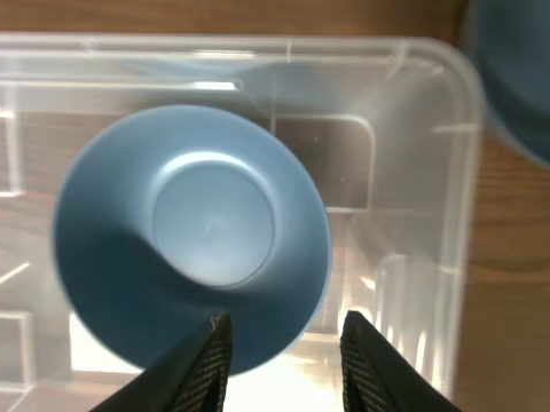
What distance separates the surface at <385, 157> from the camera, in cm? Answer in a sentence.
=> The estimated depth of the surface at <385, 157> from the camera is 27.3 cm.
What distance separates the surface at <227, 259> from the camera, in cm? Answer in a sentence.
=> The estimated depth of the surface at <227, 259> from the camera is 28.9 cm.
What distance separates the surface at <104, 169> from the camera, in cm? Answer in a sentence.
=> The estimated depth of the surface at <104, 169> from the camera is 23.5 cm.
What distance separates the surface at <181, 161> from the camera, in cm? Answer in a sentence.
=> The estimated depth of the surface at <181, 161> from the camera is 27.3 cm.
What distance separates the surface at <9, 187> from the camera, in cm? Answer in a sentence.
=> The estimated depth of the surface at <9, 187> from the camera is 30.3 cm.
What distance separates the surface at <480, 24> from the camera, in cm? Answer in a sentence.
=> The estimated depth of the surface at <480, 24> from the camera is 25.5 cm.
